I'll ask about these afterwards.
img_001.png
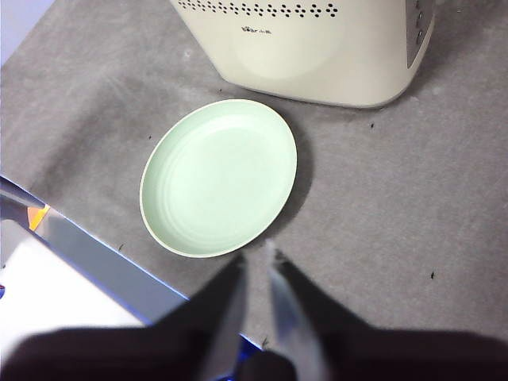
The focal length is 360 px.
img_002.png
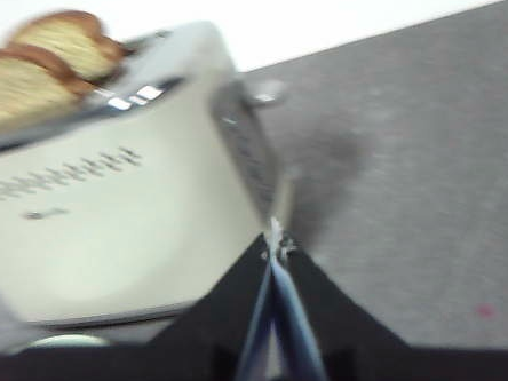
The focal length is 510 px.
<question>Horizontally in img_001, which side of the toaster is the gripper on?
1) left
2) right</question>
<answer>1) left</answer>
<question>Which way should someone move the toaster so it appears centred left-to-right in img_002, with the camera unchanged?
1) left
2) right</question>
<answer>2) right</answer>
